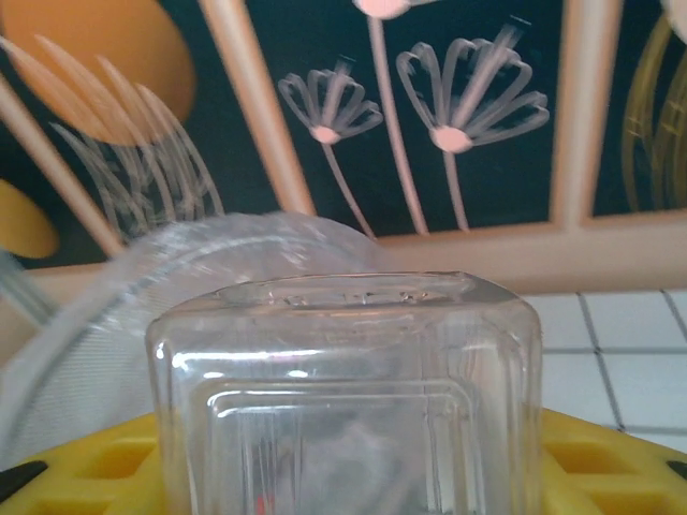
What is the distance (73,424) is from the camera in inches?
11.91

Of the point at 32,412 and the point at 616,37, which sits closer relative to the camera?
the point at 32,412

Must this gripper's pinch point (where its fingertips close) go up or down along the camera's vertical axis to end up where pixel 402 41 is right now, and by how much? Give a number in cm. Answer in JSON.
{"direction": "up", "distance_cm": 26.1}

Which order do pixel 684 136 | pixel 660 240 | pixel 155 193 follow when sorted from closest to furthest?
pixel 684 136 → pixel 660 240 → pixel 155 193

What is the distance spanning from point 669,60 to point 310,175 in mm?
395

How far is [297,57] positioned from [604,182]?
0.38 meters

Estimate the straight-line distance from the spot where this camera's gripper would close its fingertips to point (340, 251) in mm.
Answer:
233

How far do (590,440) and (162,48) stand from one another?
55.0 centimetres

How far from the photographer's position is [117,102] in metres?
0.53

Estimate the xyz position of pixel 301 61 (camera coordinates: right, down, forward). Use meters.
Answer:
(-0.046, -0.220, 0.463)

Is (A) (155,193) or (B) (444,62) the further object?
(A) (155,193)

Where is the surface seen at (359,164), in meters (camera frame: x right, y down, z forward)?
(0.020, -0.123, 0.534)

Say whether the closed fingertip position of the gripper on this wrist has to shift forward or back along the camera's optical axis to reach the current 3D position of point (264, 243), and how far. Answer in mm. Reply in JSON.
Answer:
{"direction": "forward", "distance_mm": 270}

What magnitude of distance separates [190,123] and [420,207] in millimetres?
314

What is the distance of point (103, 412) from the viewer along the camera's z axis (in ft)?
1.06

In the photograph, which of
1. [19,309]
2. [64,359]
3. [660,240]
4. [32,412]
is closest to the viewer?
[32,412]

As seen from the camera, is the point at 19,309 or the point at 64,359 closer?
the point at 64,359

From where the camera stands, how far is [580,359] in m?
0.51

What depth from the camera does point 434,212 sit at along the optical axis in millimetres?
562

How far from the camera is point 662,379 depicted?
0.47 m

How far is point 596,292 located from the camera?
58.1cm

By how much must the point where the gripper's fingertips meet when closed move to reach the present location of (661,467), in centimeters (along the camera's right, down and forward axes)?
(4.3, -0.5, -3.3)

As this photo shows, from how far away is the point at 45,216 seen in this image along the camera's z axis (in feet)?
2.27

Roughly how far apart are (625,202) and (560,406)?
0.25 meters

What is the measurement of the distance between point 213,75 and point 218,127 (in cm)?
6.4

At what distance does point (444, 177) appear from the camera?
1.721ft

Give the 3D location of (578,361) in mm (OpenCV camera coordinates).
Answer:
(285, 120, 511)
